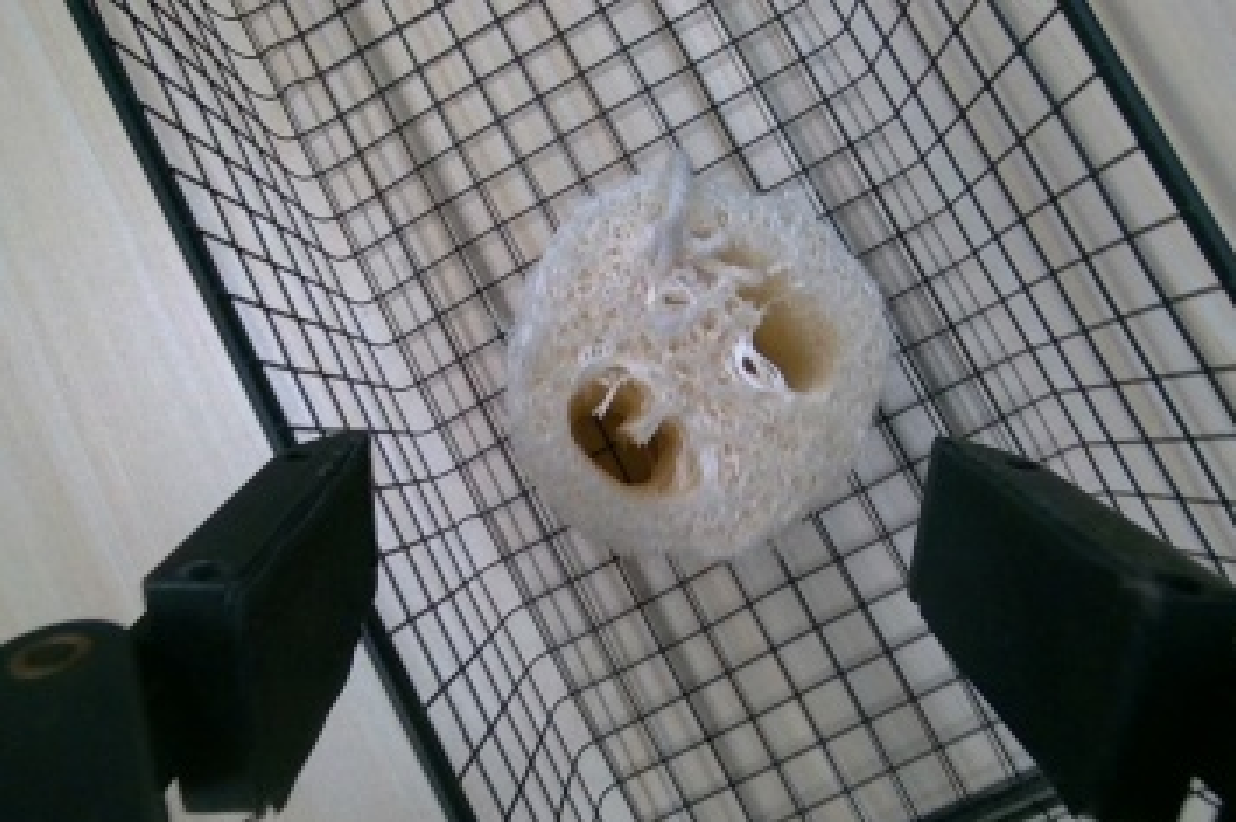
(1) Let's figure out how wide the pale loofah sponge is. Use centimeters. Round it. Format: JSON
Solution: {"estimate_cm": 6}
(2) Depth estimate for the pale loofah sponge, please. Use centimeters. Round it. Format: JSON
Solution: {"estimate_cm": 12}
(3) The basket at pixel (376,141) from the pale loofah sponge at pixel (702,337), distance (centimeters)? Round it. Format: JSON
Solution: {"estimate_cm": 13}
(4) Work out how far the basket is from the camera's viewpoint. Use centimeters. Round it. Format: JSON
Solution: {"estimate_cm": 21}
